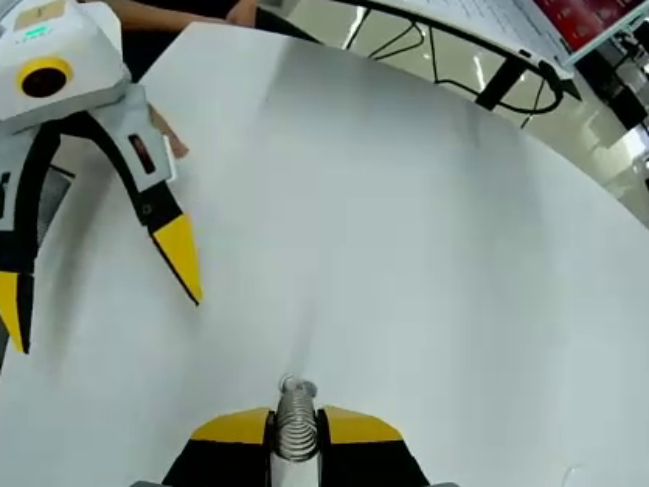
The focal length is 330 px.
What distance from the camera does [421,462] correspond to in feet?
0.674

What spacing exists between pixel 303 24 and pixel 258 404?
1.971 m

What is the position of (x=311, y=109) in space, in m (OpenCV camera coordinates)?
(-0.010, -0.136, 0.313)

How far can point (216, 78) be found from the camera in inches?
12.01

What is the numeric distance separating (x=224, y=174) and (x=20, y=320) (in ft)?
0.627

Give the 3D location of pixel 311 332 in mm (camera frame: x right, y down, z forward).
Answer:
(-9, 63, 226)

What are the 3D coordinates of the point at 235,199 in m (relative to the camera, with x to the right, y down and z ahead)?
(-0.070, -0.036, 0.254)

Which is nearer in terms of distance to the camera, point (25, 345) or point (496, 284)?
point (25, 345)

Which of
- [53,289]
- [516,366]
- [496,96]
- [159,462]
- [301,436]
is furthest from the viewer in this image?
[496,96]

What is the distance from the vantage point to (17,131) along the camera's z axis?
0.351 feet

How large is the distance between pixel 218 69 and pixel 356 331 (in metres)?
0.301

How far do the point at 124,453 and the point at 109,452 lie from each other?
12 millimetres

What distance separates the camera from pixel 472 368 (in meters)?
0.247

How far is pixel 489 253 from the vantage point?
0.298m

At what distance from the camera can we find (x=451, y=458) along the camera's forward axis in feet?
0.693

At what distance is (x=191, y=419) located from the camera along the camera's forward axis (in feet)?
0.598

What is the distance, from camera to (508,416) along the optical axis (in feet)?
0.778

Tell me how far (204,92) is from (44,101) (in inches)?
8.33

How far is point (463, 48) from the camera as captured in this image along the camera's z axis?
1954 mm

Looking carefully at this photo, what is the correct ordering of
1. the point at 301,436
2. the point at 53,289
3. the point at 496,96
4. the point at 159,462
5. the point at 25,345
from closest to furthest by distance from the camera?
1. the point at 301,436
2. the point at 25,345
3. the point at 159,462
4. the point at 53,289
5. the point at 496,96

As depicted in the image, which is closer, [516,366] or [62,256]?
[62,256]

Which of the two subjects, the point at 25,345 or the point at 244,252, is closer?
the point at 25,345

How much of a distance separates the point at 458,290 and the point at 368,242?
0.092 m
